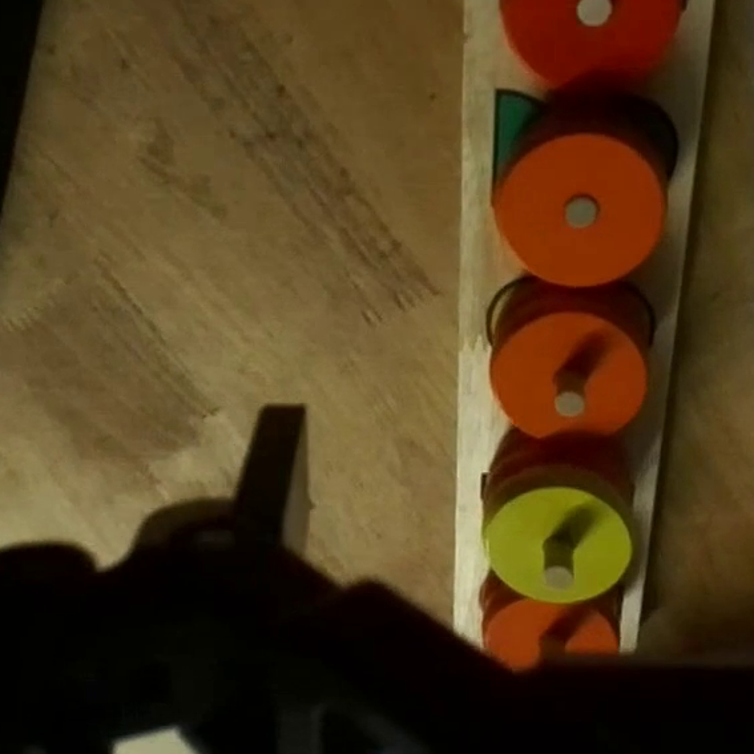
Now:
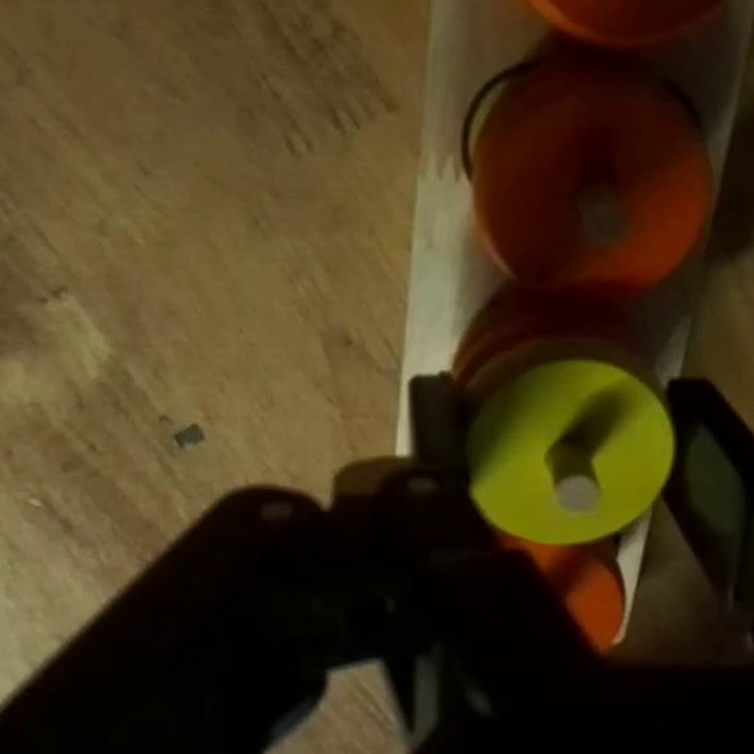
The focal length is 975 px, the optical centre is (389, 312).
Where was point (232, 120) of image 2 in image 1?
[326, 302]
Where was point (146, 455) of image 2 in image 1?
hidden
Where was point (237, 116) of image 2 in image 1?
[329, 300]
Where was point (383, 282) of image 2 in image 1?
[435, 406]
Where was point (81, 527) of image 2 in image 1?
hidden
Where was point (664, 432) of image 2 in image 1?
[610, 535]
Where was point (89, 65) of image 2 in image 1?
[231, 270]
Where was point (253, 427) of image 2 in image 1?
[348, 501]
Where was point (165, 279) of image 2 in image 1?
[285, 403]
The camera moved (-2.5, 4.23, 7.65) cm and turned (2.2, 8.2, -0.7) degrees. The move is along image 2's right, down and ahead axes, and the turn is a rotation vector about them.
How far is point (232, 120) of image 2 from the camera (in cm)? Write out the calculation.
In image 1: (326, 302)
Lens distortion: small
Corrected for the turn = (326, 302) rotated by (-2.2, -8.2, 0.7) degrees = (183, 338)
Disparity in y = 338 - 120 = 218 px
Pixels from centre = 338 - 312 = 26 px
Depth = (focal length × move down - pixels from centre × move ahead) / disparity = (975 × 4.23 - 26 × 7.65) / 218 = (4124.25 - 198.9) / 218 = 3925.35 / 218 = 18.0 cm
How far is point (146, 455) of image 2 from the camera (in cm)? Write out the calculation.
In image 1: hidden, so can't triangulate
Depth by eye ≈ 20.7 cm
